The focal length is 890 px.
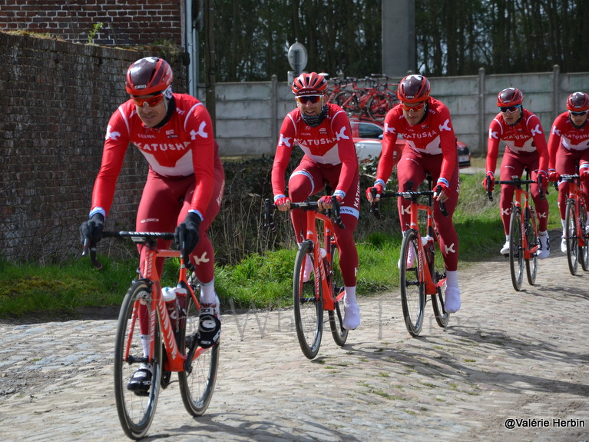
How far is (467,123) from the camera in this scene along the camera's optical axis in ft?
110

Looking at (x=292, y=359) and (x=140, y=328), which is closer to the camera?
(x=140, y=328)

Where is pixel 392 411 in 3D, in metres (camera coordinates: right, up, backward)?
(0.64, -1.24, -5.82)

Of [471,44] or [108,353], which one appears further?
[471,44]

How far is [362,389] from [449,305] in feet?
8.27

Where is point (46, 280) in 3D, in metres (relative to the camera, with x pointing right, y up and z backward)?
(-2.77, -0.66, -9.94)

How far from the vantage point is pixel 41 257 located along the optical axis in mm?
11381

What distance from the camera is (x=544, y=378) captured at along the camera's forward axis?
6931 millimetres

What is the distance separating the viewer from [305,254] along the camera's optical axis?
7.01m

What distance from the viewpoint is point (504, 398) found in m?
6.33

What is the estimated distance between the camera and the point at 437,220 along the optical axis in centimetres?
856

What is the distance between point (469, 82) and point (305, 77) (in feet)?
89.6

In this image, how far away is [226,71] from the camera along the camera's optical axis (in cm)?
4597

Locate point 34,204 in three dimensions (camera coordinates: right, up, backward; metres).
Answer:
(-3.36, 0.22, -11.52)

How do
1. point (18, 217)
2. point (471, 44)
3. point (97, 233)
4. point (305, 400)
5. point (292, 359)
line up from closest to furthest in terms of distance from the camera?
point (97, 233), point (305, 400), point (292, 359), point (18, 217), point (471, 44)

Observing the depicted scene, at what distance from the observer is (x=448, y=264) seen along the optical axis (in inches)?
340

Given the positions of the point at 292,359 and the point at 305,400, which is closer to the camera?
the point at 305,400

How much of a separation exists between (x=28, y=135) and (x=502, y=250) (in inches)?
243

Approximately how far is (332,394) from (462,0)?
1724 inches

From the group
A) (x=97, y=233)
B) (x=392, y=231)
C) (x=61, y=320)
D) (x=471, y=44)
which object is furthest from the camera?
(x=471, y=44)

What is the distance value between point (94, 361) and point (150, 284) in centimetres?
276

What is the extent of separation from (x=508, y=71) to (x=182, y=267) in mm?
44504

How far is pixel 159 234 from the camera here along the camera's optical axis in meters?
4.96
